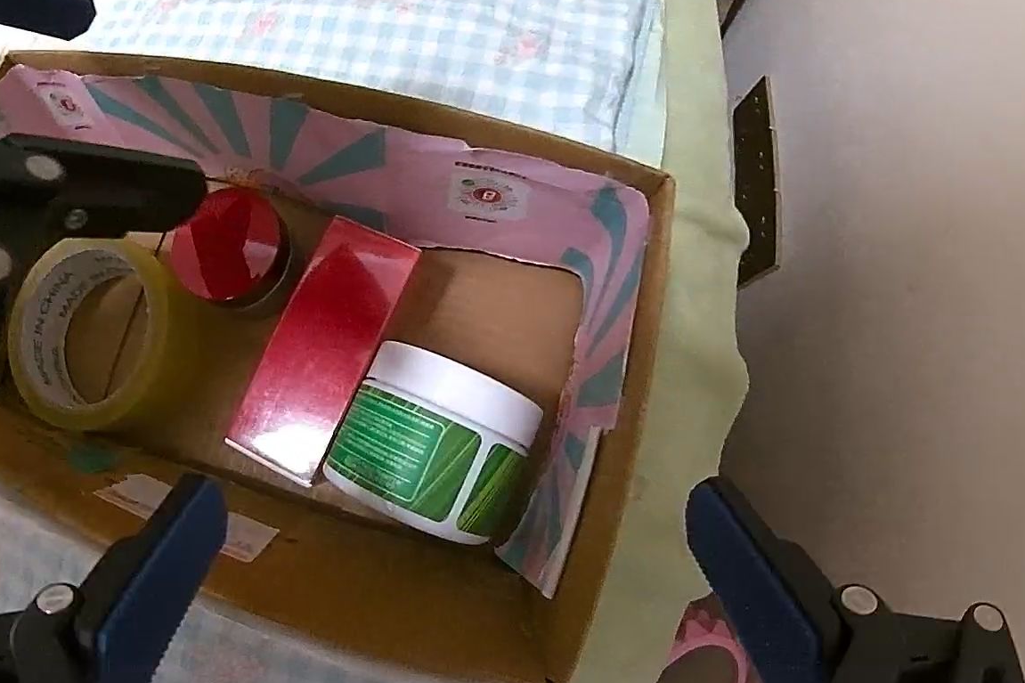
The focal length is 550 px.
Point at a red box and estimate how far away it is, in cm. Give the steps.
Location: (328, 360)
Edges: (265, 464), (378, 233)
Apparent span = sqrt((378 - 265)^2 + (464 - 233)^2) = 257 px
True span ≈ 10.2 cm
Depth = focal length * true span / apparent span = 550 * 10.2 / 257 = 21.8 cm
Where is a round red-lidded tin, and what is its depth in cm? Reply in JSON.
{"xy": [231, 253], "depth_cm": 22.1}
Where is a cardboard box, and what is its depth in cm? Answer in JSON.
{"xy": [363, 591], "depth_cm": 16.1}
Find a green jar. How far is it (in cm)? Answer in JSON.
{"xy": [430, 444], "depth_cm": 18.1}
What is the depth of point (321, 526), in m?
0.206
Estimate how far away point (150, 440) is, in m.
0.230
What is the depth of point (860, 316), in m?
0.323
